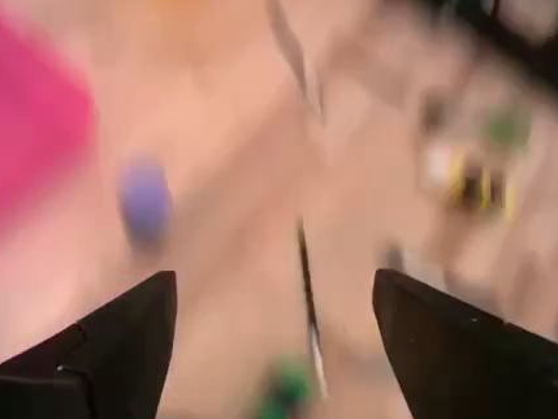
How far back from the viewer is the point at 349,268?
0.408m

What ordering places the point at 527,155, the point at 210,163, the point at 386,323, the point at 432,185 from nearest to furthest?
the point at 386,323
the point at 210,163
the point at 432,185
the point at 527,155

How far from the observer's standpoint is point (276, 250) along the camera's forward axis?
0.391 m

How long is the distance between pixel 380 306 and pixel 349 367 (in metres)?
0.294

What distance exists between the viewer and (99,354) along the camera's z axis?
0.060 meters

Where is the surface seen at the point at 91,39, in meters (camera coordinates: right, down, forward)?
(-0.187, -0.170, 0.407)

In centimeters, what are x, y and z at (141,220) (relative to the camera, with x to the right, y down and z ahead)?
(-9.9, 0.8, 29.4)

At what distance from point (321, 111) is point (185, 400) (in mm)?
315

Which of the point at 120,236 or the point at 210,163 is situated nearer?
the point at 120,236

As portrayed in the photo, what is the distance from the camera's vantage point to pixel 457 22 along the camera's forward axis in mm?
581

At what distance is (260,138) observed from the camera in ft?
1.402

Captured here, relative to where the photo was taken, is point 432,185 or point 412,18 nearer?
point 432,185

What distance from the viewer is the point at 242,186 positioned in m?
0.403

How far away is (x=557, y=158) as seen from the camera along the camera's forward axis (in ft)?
1.799

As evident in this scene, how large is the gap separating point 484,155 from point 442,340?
1.605ft

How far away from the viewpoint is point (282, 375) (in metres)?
0.352

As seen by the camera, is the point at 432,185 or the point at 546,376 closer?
the point at 546,376

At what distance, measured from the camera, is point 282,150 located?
0.431 meters

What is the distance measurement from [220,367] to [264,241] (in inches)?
4.62

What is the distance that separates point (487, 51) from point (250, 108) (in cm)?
35.1

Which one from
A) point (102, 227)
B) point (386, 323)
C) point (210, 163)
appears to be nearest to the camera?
point (386, 323)

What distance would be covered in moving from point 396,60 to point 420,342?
19.51 inches

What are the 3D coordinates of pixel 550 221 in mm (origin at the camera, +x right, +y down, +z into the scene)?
(311, 14, 508)
